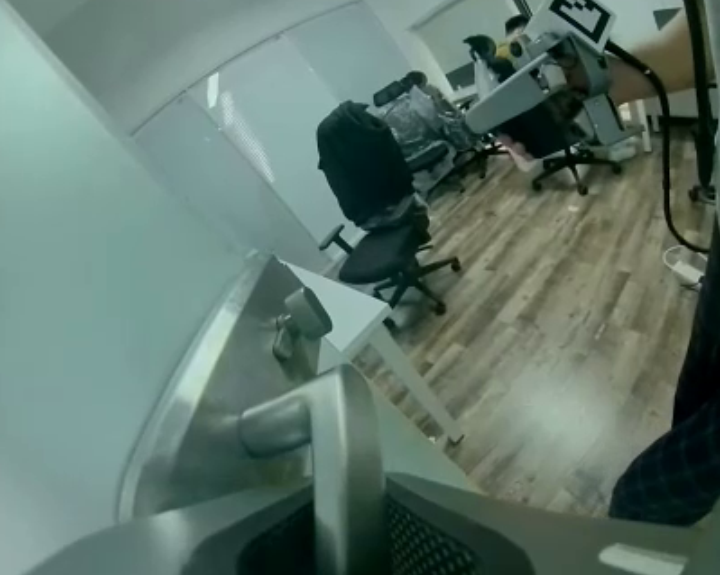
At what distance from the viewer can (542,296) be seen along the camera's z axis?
113.8 cm

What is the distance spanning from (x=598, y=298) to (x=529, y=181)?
1.290 m

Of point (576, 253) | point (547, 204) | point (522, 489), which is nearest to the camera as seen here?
point (522, 489)

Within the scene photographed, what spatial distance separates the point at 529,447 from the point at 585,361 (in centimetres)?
39.2

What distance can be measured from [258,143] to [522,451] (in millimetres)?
2909

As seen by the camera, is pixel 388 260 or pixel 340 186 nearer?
pixel 388 260

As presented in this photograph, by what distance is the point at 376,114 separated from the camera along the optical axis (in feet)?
8.647

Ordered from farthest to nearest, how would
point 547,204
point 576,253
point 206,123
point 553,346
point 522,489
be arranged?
point 206,123, point 547,204, point 576,253, point 553,346, point 522,489

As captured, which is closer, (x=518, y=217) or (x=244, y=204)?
(x=518, y=217)

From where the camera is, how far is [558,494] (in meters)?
0.562

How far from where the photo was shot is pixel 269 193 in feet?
8.161

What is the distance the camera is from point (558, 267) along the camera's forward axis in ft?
3.916

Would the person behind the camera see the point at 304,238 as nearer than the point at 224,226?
No

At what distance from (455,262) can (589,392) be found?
106.4 cm

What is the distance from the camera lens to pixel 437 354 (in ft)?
4.167

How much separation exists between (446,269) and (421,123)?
1.578 metres

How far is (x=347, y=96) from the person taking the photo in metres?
2.599

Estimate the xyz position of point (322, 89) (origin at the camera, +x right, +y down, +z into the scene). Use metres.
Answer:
(-0.361, -2.014, 2.487)

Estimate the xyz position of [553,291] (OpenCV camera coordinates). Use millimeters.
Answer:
(900, -11, 1124)

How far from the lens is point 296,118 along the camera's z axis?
2.449 meters

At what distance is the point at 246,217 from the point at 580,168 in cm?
273.9

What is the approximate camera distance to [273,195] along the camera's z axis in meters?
2.508

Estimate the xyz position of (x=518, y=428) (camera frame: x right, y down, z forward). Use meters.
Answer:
(0.575, 0.481, 0.797)
